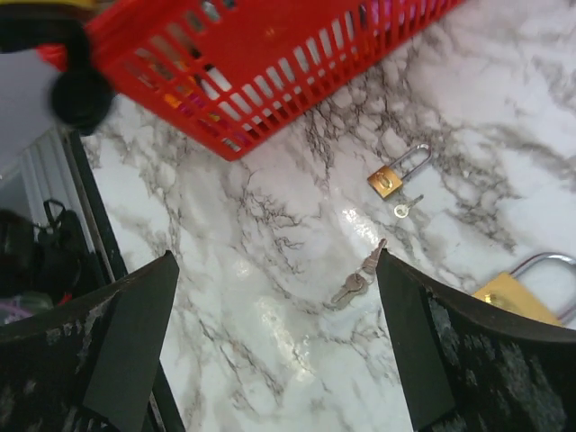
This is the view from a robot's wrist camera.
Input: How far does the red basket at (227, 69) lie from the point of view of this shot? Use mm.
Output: It's about 321 millimetres away.
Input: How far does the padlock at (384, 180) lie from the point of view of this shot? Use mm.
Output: It's about 378 millimetres away.
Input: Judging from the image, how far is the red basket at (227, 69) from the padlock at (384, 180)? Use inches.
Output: I'd say 7.6 inches.
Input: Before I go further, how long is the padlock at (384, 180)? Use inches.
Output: My estimate is 3.0 inches.
